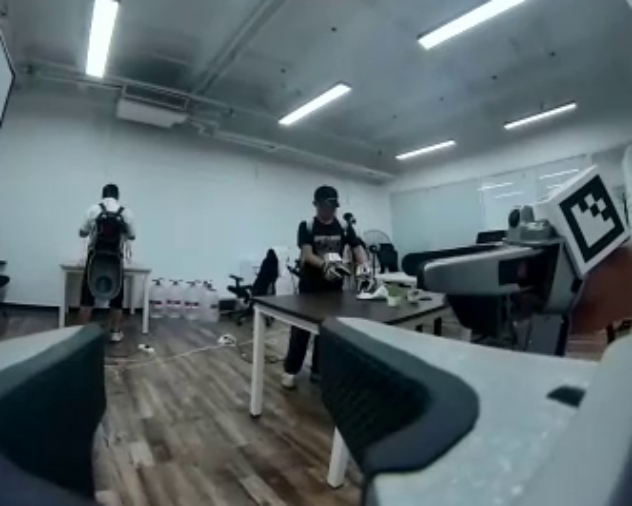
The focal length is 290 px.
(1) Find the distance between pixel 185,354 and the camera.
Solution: roughly 2.72 m
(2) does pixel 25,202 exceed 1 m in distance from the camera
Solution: yes
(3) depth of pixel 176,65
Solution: roughly 3.08 m
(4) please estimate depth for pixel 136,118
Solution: roughly 3.44 m
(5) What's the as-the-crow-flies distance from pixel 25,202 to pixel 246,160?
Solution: roughly 3.88 m
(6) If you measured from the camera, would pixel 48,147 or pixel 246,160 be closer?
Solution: pixel 48,147
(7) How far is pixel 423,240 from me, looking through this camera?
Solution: roughly 7.37 m
